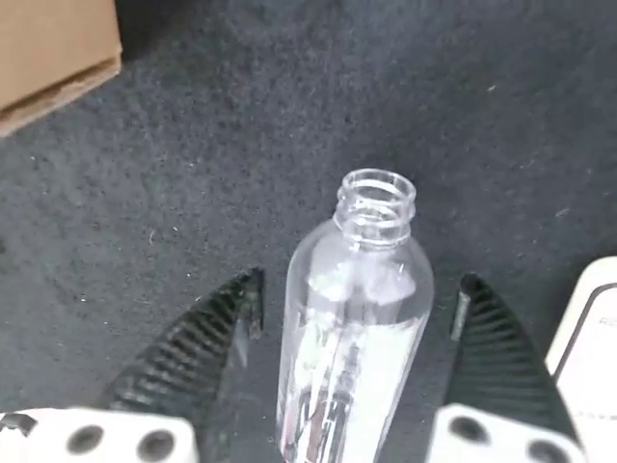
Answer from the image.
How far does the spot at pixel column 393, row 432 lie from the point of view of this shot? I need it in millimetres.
I'd say 200 mm.
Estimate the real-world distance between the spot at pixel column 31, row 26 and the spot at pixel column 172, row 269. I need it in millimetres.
About 97 mm apart.
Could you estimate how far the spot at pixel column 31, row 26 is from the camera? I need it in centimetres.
Close to 8.3 cm.
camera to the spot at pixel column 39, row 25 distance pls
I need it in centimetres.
I'd estimate 8.5 cm.
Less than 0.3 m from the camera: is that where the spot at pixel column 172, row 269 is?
yes
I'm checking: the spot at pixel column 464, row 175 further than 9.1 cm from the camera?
yes
